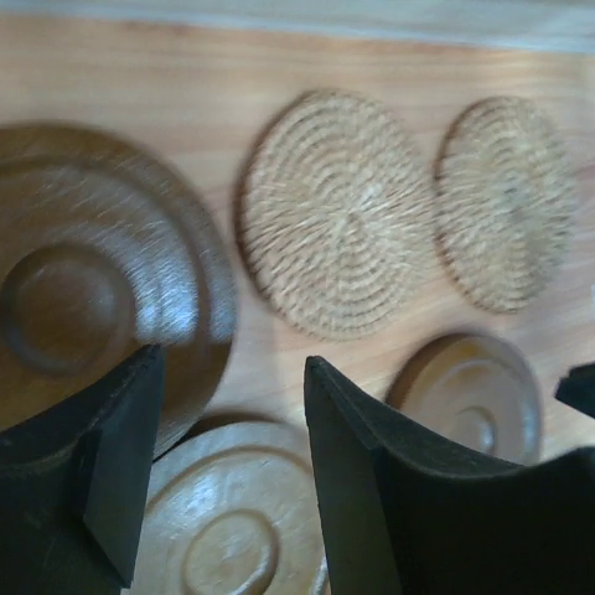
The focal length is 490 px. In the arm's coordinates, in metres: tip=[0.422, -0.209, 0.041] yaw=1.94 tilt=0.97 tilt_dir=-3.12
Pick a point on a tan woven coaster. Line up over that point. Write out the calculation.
Tan woven coaster: pixel (506, 203)
Spot straight below the gripper: (207, 355)
Offset right in the picture ≈ 0.159 m
Offset up in the picture ≈ 0.072 m
Picture right, in the arm's axes = (cos(yaw), sin(yaw)) = (cos(1.94), sin(1.94)) = (-0.361, 0.933)
Picture up, in the arm's axes = (-sin(yaw), cos(yaw)) = (-0.933, -0.361)
Move = offset right · picture right + offset up · picture up = 0.159 · (-0.361, 0.933) + 0.072 · (-0.933, -0.361) = (-0.125, 0.122) m
Goal = tip + move = (0.422, -0.209) + (-0.125, 0.122) = (0.297, -0.087) m
Distance to move = √((-0.125)² + 0.122²) = 0.175 m
Lined up to begin with (within 0.02 m)? 0.175 ≥ 0.02, so no
